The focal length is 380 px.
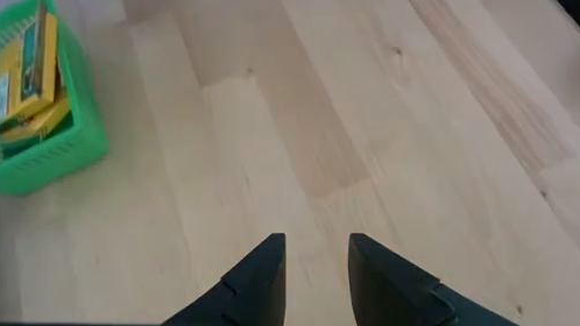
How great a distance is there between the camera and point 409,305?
0.065m

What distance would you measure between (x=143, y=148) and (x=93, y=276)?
0.353ft

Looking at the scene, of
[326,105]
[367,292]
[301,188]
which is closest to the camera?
[367,292]

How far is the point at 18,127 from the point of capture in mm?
306

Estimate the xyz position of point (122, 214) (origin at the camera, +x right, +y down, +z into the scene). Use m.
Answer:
(-0.132, 0.041, 0.291)

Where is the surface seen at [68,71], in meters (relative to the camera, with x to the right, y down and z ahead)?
(-0.169, -0.069, 0.285)

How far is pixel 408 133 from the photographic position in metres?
0.277

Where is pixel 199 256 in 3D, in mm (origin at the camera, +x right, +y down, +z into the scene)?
(-65, 68, 268)

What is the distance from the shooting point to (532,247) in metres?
0.234

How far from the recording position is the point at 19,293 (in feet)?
0.920

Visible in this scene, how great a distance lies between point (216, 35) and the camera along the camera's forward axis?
344 mm

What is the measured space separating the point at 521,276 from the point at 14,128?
1.288 ft

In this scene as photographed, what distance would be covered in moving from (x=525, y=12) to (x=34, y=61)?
0.380 metres

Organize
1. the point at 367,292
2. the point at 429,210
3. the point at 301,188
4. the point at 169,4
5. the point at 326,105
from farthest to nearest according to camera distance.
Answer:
the point at 169,4, the point at 326,105, the point at 301,188, the point at 429,210, the point at 367,292

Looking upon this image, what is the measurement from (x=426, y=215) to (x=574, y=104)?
130 mm

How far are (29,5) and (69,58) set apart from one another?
0.223 feet

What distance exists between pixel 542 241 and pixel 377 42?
0.186m

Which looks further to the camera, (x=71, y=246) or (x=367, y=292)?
(x=71, y=246)

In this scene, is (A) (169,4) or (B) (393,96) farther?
(A) (169,4)

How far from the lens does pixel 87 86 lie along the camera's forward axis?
0.329 meters

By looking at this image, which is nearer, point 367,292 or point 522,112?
point 367,292

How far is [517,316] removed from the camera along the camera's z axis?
22.1 centimetres

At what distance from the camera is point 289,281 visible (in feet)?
0.823
